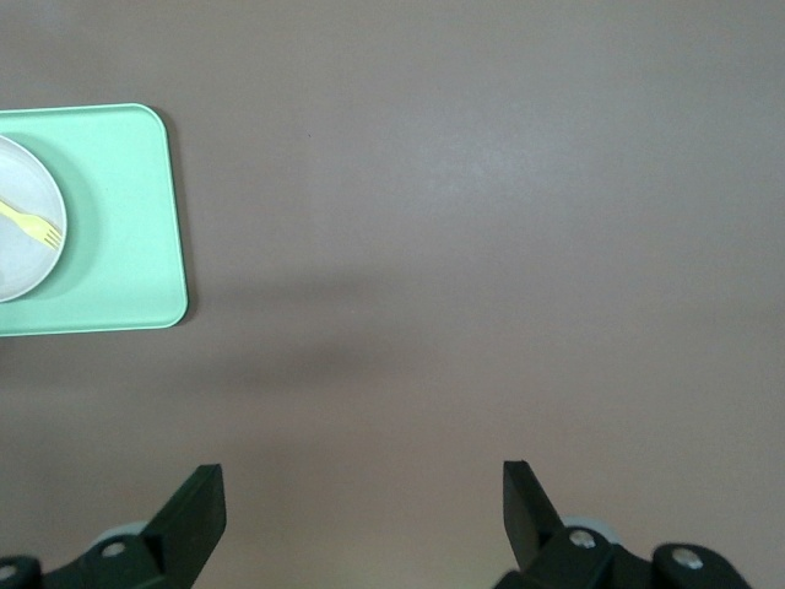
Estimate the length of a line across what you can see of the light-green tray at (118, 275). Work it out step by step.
True span ≈ 26.8 cm
Edges: (82, 107), (94, 330)
Apparent span = sqrt((94 - 82)^2 + (330 - 107)^2) = 223 px
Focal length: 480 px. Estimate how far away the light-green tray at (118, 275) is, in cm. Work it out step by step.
Distance = focal length * true span / apparent span = 480 * 26.8 / 223 = 57.7 cm
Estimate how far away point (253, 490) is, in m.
0.632
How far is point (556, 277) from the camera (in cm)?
57.8
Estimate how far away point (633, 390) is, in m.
0.601
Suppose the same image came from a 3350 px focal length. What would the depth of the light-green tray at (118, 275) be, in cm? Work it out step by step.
Distance = focal length * true span / apparent span = 3350 * 26.8 / 223 = 402.6 cm
